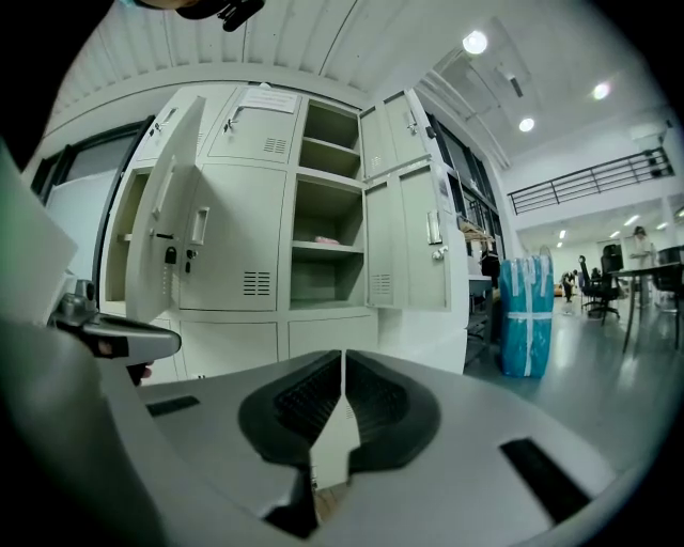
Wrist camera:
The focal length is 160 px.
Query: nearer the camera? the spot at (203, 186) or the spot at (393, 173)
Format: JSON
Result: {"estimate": "spot at (203, 186)"}
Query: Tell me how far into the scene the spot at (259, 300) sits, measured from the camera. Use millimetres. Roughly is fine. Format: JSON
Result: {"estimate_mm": 391}
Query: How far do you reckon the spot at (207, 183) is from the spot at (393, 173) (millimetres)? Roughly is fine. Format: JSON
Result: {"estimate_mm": 578}
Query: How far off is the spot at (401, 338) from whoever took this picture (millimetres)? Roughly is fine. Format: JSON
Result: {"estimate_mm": 489}
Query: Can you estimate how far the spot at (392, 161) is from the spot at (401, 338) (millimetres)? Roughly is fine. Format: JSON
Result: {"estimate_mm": 602}
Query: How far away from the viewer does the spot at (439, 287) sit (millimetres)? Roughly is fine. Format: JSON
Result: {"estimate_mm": 374}
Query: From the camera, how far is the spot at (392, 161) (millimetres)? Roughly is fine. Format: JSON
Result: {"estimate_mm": 482}
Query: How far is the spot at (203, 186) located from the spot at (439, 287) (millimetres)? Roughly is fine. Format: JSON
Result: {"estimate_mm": 706}
